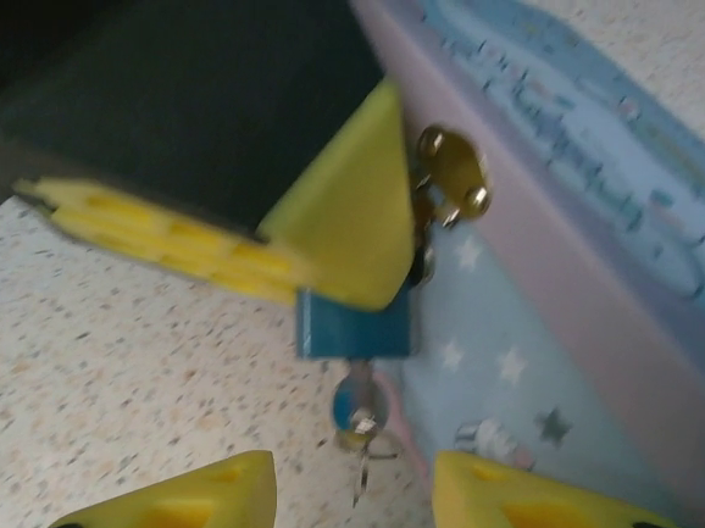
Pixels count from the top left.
the key @ (357, 409) vs the pale blue cartoon tin @ (565, 305) nearest fingers: the key
jaw tips to the small teal padlock @ (355, 329) forward along the approach axis: 1.4cm
EE-frame vertical error the small teal padlock @ (355, 329): up 2.5cm
